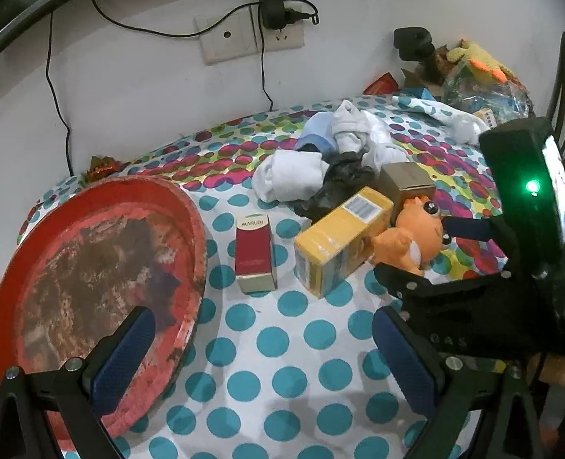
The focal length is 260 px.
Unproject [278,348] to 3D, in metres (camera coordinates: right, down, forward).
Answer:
(-0.002, 0.089, 0.179)

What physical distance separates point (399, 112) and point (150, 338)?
0.498m

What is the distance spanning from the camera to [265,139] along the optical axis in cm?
36.9

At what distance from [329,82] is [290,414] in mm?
502

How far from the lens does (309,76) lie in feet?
1.341

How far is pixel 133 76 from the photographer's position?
0.296m

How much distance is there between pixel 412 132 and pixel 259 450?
44.9cm

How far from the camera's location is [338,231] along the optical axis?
0.595 ft

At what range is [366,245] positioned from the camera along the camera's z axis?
19.9 cm

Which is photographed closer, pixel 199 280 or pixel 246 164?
pixel 199 280

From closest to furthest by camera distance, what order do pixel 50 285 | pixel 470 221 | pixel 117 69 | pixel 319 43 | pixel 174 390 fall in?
pixel 174 390 < pixel 470 221 < pixel 50 285 < pixel 117 69 < pixel 319 43

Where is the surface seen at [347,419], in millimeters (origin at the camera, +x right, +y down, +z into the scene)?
(48, 130, 138)

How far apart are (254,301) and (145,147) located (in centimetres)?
34.7

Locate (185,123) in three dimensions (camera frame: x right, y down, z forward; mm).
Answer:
(-162, -182, 390)

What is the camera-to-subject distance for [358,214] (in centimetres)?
19.0

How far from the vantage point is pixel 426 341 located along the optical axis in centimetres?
7.8

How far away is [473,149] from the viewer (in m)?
0.332

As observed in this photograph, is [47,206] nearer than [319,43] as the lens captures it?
Yes

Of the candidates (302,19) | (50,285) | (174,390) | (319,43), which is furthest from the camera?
(319,43)

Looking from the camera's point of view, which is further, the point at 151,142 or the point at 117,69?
the point at 151,142

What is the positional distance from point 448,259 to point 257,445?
228 mm

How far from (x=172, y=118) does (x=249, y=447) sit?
446mm

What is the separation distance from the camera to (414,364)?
7.2cm
